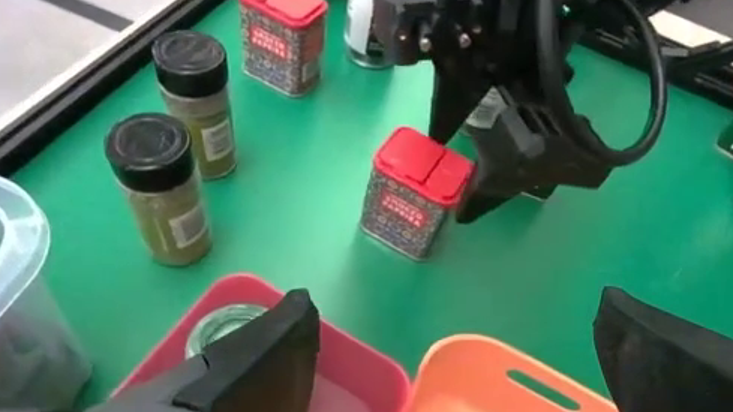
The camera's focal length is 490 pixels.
| nearer the camera, point (396, 47) or point (317, 159) | point (396, 47) |
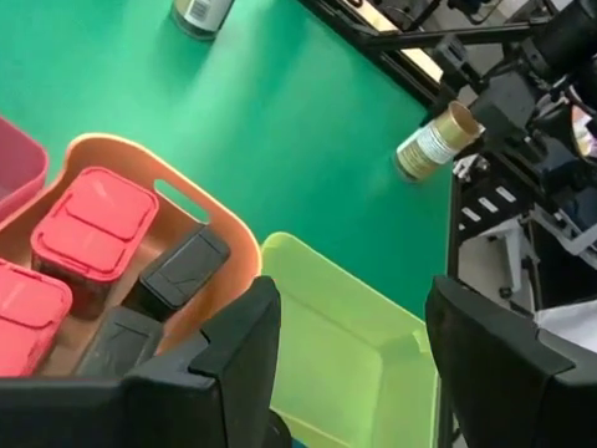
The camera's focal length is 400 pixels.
| nearer the camera, point (108, 198) or point (95, 411) | point (95, 411) |
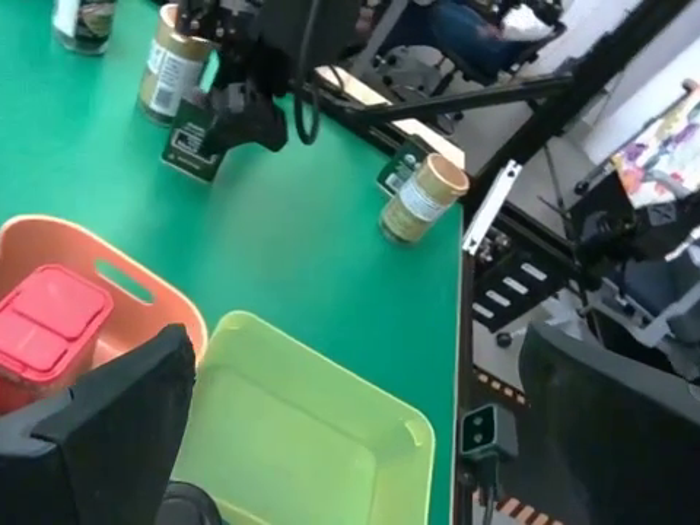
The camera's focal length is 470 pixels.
| nearer the camera, point (696, 156) or point (579, 350) | point (579, 350) |
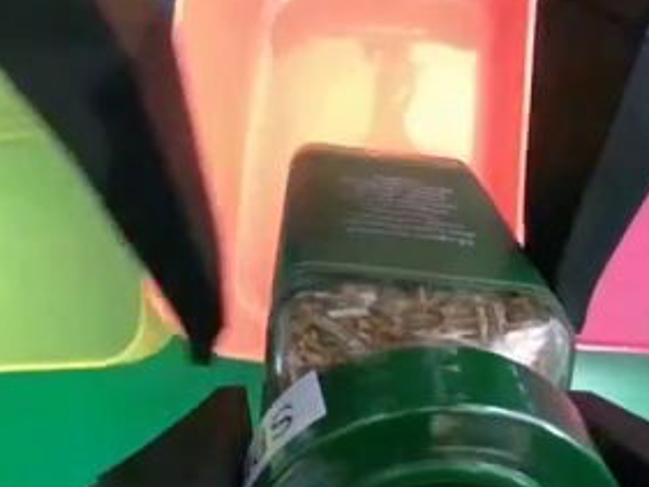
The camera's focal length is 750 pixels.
| nearer the camera, point (17, 303) or point (285, 238) | point (285, 238) |
